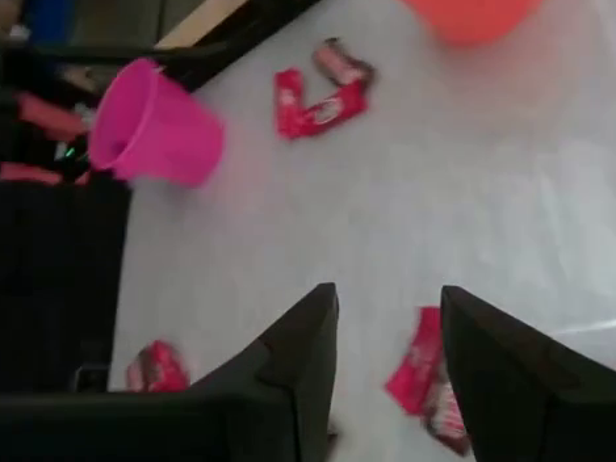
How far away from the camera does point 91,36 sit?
3688mm

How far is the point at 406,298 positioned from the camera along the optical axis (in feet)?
1.161

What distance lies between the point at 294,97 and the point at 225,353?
303 mm

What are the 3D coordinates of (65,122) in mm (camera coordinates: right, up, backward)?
(-487, 219, -901)

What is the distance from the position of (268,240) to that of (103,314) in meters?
0.350

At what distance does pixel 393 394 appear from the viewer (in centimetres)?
31.8

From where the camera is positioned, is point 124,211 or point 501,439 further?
point 124,211

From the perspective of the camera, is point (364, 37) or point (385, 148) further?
point (364, 37)

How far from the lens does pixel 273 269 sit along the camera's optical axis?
470 mm

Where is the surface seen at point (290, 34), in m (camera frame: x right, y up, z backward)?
(-0.022, 0.262, -0.569)

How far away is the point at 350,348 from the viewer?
37.8cm

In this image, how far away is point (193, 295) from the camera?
55.2 cm

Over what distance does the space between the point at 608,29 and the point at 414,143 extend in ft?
0.567

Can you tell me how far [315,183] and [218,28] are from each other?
361 millimetres

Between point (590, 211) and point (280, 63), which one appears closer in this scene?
point (590, 211)

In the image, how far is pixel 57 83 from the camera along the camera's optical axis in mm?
675

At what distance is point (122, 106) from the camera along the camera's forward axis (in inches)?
23.95

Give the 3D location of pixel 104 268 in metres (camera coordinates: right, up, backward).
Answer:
(-0.325, -0.060, -0.714)

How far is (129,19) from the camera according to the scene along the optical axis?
3270 millimetres

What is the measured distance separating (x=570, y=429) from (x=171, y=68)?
0.712 m

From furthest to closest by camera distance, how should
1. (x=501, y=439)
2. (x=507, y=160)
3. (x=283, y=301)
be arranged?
(x=283, y=301) → (x=507, y=160) → (x=501, y=439)

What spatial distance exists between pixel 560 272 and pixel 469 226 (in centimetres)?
7.7

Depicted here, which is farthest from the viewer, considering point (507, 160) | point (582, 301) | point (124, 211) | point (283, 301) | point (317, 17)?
point (124, 211)
